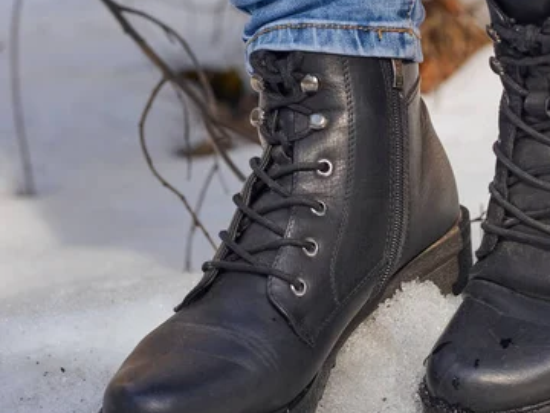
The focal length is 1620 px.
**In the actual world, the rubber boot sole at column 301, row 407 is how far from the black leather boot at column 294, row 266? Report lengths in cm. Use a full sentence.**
The Euclidean distance from the rubber boot sole at column 301, row 407 to the black leather boot at column 294, row 266 measures 9 cm.

